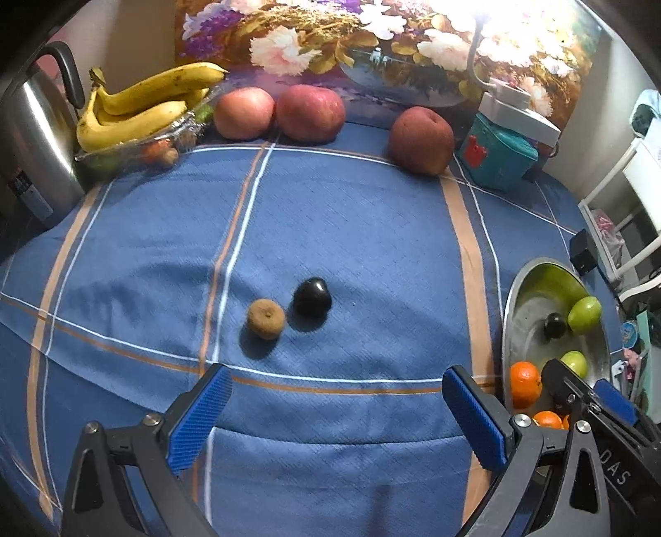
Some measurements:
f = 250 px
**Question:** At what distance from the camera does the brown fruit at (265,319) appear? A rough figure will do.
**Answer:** About 15 centimetres.

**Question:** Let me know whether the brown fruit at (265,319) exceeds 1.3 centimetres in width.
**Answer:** Yes.

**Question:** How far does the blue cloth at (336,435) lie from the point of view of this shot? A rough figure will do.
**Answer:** About 15 centimetres.

